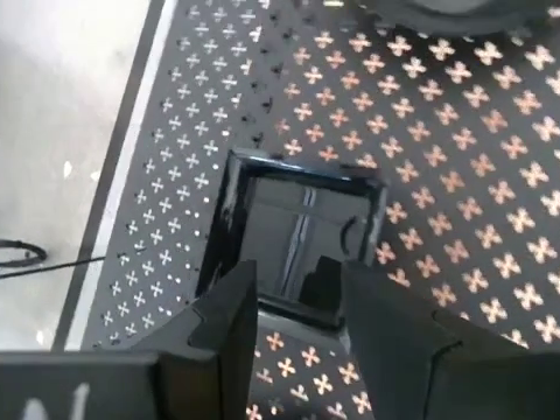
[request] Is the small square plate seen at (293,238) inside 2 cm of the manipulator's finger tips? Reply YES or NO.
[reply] NO.
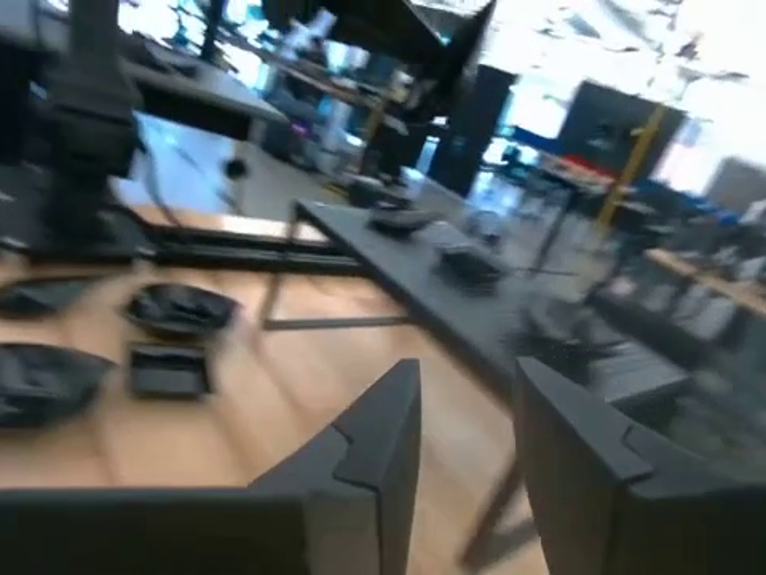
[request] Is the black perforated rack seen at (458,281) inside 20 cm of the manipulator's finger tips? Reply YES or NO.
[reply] NO.
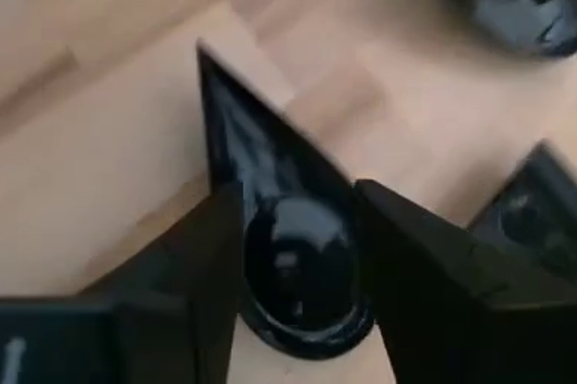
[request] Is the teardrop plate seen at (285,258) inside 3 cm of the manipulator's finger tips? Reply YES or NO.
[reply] YES.
